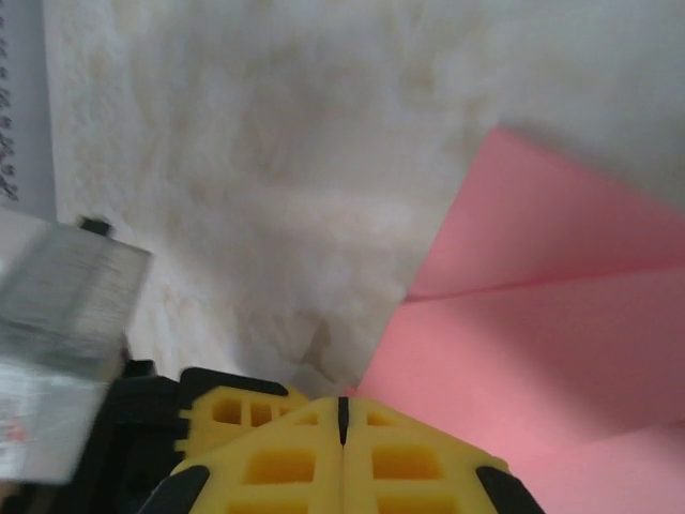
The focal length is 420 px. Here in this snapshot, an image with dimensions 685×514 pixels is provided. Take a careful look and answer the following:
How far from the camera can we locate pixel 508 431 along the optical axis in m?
0.114

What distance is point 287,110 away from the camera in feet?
0.565

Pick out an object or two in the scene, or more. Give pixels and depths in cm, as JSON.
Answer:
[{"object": "paper", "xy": [535, 353], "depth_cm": 10.7}]

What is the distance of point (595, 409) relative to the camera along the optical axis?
98mm

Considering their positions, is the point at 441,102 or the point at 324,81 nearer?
the point at 441,102

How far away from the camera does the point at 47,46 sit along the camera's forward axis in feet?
1.635

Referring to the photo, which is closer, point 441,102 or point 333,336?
point 441,102

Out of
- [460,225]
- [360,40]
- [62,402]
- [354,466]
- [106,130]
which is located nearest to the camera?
[354,466]

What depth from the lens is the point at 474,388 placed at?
12.0 centimetres

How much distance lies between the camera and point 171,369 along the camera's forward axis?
29.0 cm

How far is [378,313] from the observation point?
145mm

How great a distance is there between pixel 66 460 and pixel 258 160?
133 mm

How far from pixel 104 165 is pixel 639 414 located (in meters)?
0.408

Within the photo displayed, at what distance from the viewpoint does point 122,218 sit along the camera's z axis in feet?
1.124

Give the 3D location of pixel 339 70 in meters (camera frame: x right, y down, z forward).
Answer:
(-0.001, -0.068, 0.149)

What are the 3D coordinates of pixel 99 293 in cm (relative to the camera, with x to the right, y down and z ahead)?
(-5.1, 0.7, 8.8)

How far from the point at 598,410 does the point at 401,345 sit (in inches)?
2.30

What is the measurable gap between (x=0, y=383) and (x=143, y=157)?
247mm
